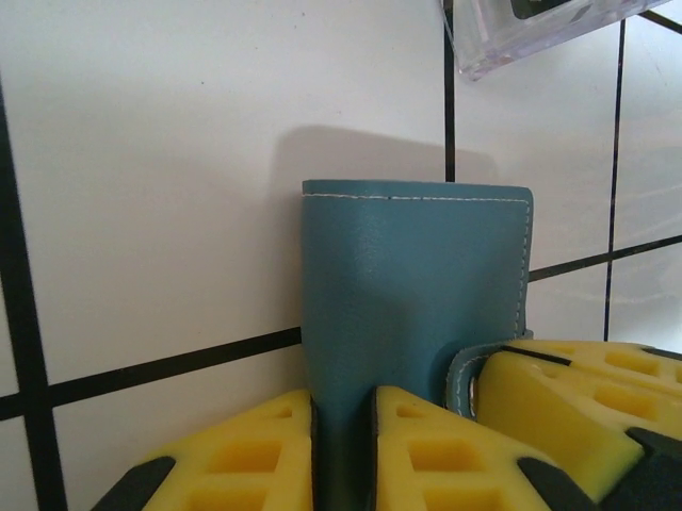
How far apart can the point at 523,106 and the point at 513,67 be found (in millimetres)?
13

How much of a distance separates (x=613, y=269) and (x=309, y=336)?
158 mm

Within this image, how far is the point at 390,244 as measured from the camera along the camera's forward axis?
8.4 centimetres

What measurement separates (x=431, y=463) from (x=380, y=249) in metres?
0.039

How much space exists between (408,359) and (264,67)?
2.68 inches

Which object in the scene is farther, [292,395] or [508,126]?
[508,126]

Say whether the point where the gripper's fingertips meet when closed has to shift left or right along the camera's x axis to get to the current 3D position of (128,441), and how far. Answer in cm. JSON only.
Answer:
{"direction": "left", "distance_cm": 4.1}

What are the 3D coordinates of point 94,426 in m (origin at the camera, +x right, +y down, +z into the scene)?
(-0.043, 0.030, 0.074)

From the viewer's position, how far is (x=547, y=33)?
0.107 m

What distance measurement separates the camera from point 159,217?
7.7 centimetres

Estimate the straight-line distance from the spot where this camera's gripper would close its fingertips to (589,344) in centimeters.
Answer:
6.7

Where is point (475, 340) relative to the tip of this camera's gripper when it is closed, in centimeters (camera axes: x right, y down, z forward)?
(3.2, -1.4, 1.0)

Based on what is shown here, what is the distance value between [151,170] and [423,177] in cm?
6.8

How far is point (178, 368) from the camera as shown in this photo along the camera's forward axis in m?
0.081

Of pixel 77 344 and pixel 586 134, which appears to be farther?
pixel 586 134

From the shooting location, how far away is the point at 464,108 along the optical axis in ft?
0.388

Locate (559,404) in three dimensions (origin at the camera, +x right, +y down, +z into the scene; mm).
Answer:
(42, 28, 80)

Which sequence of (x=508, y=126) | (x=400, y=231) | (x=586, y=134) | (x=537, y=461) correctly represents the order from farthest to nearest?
(x=586, y=134)
(x=508, y=126)
(x=400, y=231)
(x=537, y=461)

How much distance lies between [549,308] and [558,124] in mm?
66

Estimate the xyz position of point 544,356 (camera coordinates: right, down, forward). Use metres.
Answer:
(0.049, 0.023, 0.100)

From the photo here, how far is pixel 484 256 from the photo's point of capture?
3.95 inches

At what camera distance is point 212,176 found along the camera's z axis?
8.1 cm

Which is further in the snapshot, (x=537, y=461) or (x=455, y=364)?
(x=455, y=364)

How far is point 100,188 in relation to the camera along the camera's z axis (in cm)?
7.1

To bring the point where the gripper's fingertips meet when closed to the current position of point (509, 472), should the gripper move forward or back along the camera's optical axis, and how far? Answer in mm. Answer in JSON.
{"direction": "back", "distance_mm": 34}

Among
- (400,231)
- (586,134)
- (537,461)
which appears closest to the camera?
(537,461)

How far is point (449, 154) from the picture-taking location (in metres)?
0.117
